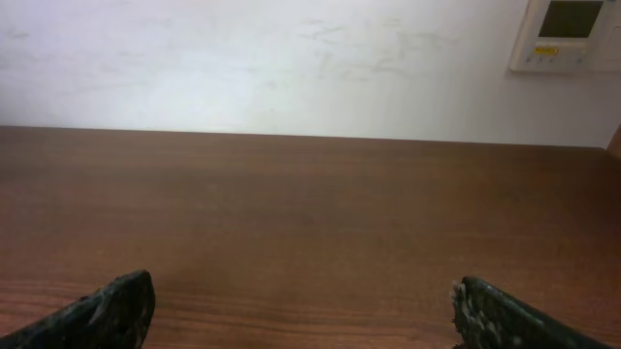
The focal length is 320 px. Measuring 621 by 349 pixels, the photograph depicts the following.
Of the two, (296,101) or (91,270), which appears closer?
(91,270)

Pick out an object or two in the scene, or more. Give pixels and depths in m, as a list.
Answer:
- display [568, 35]: 0.520 m

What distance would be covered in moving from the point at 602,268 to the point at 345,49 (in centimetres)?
46.0

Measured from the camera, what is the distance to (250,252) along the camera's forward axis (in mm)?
344

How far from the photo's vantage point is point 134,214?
1.293 ft

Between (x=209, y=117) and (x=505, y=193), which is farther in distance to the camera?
(x=209, y=117)

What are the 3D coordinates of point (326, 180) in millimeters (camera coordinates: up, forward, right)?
(-12, 484, 29)

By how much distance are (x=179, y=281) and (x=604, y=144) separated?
799 mm

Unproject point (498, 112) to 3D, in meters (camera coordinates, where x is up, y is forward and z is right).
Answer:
(0.115, 0.596, 0.363)

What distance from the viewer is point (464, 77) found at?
1.856ft

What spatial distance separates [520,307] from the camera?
0.07 metres

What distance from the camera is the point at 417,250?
35.6cm

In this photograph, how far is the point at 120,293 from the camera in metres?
0.08

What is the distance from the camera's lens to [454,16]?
20.43 inches

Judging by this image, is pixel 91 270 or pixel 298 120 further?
pixel 298 120

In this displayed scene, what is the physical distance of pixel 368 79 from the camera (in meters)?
0.57

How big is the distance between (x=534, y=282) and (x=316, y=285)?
0.22m

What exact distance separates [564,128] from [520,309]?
2.334 feet
